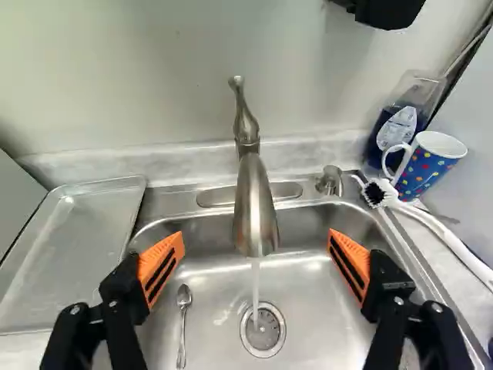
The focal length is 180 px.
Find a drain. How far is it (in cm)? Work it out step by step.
Location: (263, 342)
Edges: (240, 329), (285, 329)
Size in the image = 285 - 240 = 45 px
True size ≈ 11.1 cm
Distance = focal length × true size / size in the image = 180 × 11.1 / 45 = 44.4 cm
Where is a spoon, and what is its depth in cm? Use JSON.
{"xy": [183, 294], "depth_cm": 48.5}
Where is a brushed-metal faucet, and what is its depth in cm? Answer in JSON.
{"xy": [256, 231], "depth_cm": 18.2}
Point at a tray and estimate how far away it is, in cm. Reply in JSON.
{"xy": [74, 240], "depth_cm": 37.6}
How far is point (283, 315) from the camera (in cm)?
47.3
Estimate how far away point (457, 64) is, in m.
0.355
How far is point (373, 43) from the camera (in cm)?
34.2
